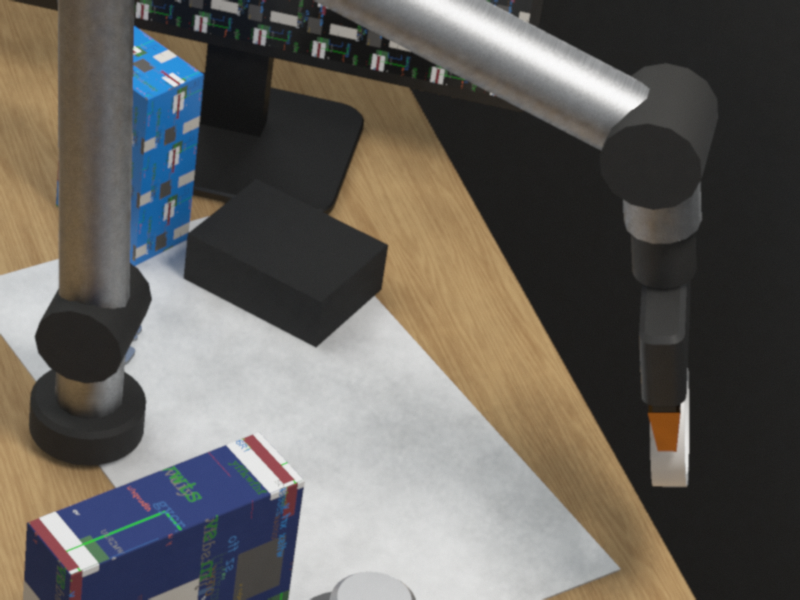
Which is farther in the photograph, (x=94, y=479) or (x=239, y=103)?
(x=239, y=103)

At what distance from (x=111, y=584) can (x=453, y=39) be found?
0.42m

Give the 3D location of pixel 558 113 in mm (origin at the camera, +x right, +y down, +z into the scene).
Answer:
(103, -121, 1777)

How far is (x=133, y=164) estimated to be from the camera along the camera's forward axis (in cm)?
220.2

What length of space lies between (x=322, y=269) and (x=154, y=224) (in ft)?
0.49

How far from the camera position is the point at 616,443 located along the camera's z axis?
2.93 m

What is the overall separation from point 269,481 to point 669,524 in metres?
1.03

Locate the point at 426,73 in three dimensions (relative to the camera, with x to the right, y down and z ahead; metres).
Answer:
(0.022, -0.192, 2.314)

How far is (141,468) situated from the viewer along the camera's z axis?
81.70 inches

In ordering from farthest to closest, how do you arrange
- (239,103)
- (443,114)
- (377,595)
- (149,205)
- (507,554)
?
(443,114), (239,103), (149,205), (507,554), (377,595)

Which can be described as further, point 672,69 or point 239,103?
point 239,103

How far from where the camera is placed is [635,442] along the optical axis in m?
2.88

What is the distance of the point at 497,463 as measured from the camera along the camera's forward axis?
6.984 ft

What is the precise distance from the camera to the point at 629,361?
2870 mm

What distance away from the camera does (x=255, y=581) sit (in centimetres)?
190.5

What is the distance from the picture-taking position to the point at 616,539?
2.08 meters

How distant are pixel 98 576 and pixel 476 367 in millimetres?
515
